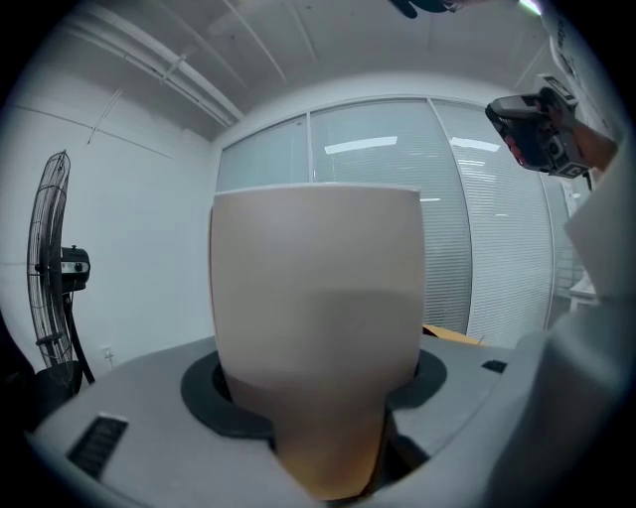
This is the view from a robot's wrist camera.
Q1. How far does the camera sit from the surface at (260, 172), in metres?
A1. 1.290 m

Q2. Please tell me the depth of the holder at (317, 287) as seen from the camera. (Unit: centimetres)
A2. 5.3 cm

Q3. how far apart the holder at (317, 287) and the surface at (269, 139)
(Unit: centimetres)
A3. 177.7 cm

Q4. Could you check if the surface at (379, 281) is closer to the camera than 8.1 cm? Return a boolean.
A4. true

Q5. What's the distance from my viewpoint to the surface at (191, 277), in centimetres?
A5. 124.6 cm

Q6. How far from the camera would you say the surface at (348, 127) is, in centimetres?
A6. 105.0 cm

